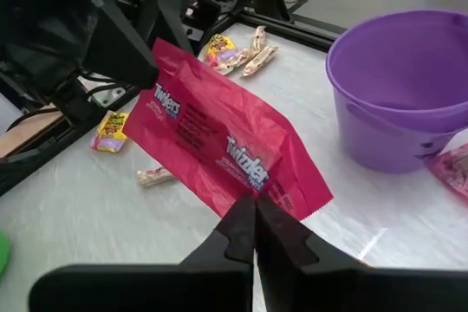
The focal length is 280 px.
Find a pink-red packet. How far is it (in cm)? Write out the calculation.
Location: (216, 135)
Opposite edges: (156, 85), (309, 214)
Size in pixels = sqrt((309 - 156)^2 + (214 - 85)^2) = 200 px
Real size: about 8.9 cm
Depth = focal length * real size / size in pixels = 280 * 8.9 / 200 = 12.5 cm
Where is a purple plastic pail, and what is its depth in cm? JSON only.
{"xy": [416, 63], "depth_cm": 31.8}
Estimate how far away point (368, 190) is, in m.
0.309
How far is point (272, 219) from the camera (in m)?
0.082
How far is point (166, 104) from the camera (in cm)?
13.0
